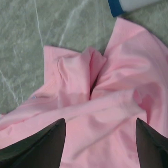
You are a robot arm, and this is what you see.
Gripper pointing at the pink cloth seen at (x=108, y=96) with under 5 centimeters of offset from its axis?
Yes.
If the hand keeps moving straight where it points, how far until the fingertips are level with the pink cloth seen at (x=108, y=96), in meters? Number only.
0.057
